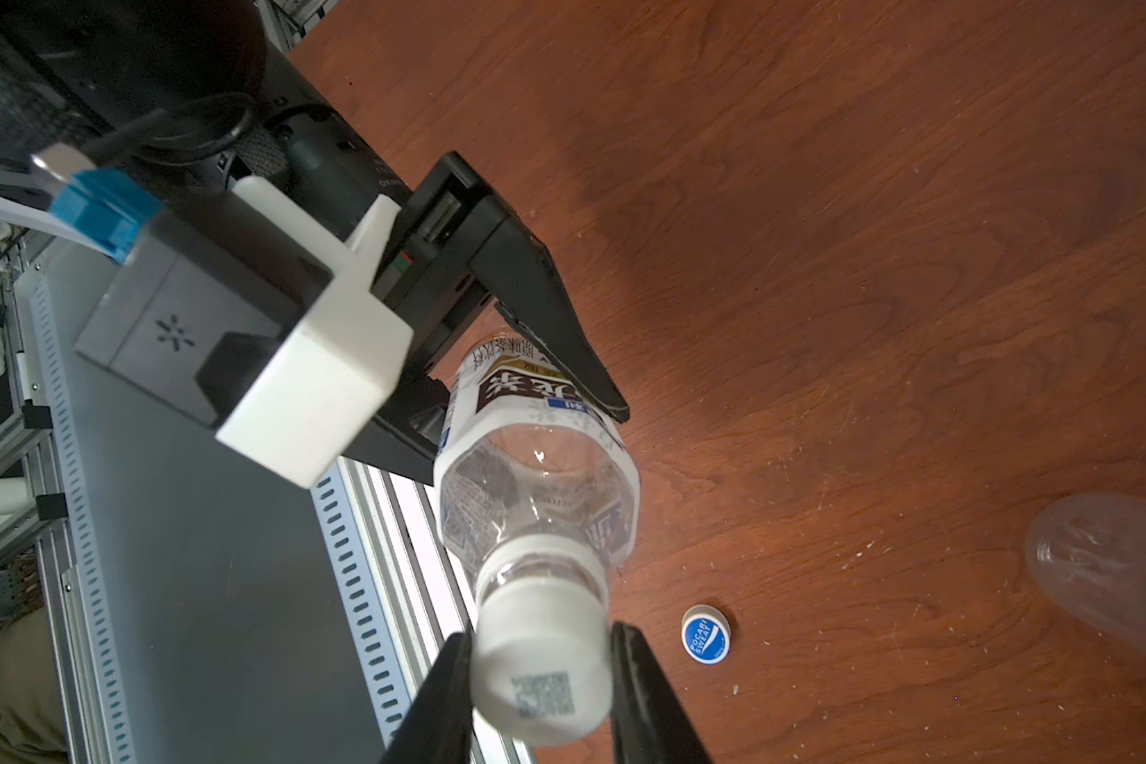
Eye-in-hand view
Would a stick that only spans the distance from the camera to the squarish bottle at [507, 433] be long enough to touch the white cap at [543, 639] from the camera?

yes

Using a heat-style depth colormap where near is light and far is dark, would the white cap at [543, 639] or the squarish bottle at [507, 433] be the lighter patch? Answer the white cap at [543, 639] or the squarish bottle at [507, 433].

the white cap

